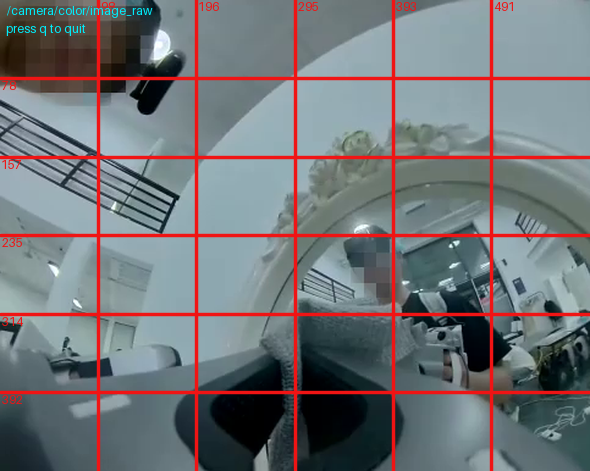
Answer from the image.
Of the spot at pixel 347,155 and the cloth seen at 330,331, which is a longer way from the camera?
The spot at pixel 347,155.
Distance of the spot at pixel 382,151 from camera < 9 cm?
Nope.
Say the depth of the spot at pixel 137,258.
~185 cm.
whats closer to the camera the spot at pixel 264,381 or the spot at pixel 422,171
The spot at pixel 264,381.
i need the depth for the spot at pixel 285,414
~8 cm.
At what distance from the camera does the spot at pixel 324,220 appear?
~23 cm.
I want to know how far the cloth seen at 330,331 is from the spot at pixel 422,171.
~18 cm.
